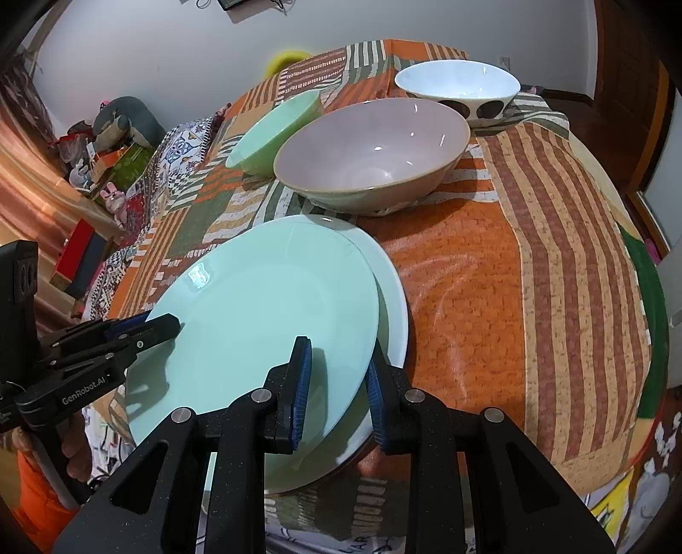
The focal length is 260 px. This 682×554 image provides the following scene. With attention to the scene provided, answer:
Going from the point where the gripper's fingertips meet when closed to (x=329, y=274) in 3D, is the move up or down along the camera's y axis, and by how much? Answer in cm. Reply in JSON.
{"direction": "up", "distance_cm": 4.2}

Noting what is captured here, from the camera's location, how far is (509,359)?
0.384 ft

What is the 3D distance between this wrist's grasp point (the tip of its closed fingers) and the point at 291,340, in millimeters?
26

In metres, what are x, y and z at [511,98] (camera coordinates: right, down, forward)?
(0.171, -0.178, 0.161)

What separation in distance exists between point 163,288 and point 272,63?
1.38m

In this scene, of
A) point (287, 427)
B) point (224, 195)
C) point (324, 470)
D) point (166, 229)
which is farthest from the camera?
point (166, 229)

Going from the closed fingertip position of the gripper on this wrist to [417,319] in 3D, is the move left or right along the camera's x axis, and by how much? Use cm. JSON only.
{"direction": "right", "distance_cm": 4.7}

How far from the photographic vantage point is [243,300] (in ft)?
0.55

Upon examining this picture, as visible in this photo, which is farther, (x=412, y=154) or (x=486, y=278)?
(x=412, y=154)

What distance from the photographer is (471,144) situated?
197 mm

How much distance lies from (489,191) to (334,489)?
22.2 cm

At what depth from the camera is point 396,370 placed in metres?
0.09

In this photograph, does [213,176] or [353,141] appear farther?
[213,176]

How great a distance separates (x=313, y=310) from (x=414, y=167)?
14.9 centimetres

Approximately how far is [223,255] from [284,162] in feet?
0.30

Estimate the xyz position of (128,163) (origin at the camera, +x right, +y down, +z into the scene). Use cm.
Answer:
(-117.6, -68.8, 105.4)

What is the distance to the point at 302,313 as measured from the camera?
0.475ft

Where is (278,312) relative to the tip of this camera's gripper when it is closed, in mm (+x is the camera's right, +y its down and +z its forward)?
(-33, -20, 24)

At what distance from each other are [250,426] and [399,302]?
9.3 centimetres

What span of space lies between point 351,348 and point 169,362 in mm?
132

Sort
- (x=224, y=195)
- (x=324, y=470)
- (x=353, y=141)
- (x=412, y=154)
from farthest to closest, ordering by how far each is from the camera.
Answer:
(x=224, y=195) → (x=353, y=141) → (x=412, y=154) → (x=324, y=470)

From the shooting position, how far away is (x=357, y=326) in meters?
0.12

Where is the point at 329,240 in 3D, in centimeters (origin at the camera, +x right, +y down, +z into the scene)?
(-0.3, -2.6, 15.9)

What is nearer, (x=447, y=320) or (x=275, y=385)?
(x=275, y=385)

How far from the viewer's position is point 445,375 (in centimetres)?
12.5

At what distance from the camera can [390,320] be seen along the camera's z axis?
127 mm

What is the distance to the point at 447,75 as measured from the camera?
234 millimetres
